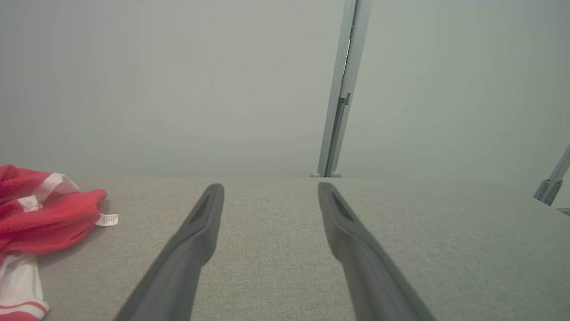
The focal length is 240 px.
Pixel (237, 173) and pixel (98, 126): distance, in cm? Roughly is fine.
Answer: 40 centimetres
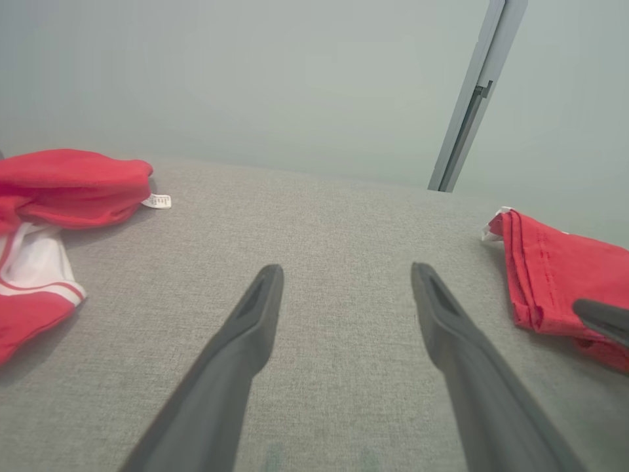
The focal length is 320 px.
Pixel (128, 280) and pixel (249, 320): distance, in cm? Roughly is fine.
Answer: 19 centimetres
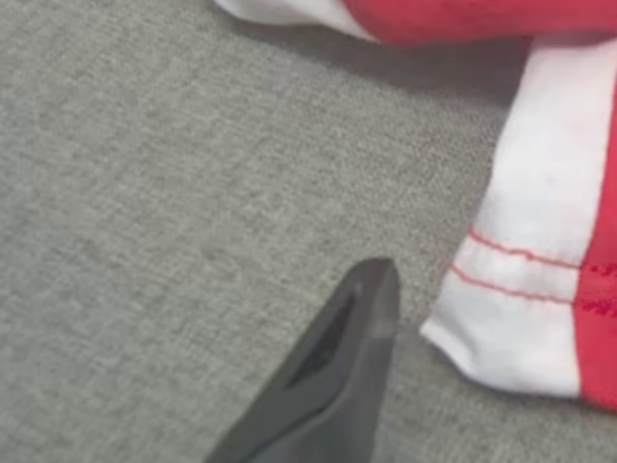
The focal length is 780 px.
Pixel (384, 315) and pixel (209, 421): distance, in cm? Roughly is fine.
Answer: 3 centimetres
